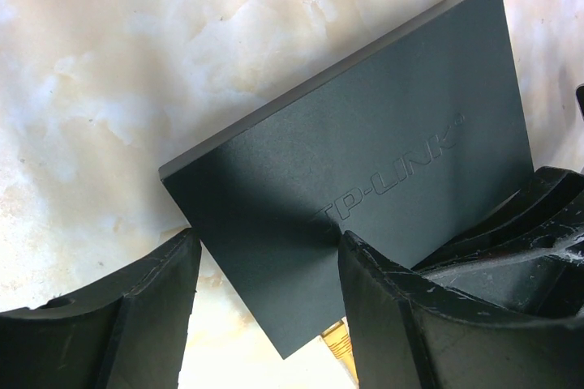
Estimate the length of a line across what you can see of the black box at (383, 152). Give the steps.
Actual size ≈ 15.7 cm
Endpoints: (219, 264), (513, 65)
Size in pixels = √((513 − 219)² + (264 − 65)²) = 355 px
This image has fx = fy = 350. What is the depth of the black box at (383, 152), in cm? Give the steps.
Distance from the camera = focal length × actual size / size in pixels = 350 × 15.7 / 355 = 15.5 cm
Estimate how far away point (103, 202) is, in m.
0.141
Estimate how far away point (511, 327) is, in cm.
4.3
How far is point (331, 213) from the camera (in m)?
0.147
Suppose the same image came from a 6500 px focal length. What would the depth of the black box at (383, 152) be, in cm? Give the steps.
Distance from the camera = focal length × actual size / size in pixels = 6500 × 15.7 / 355 = 287.5 cm
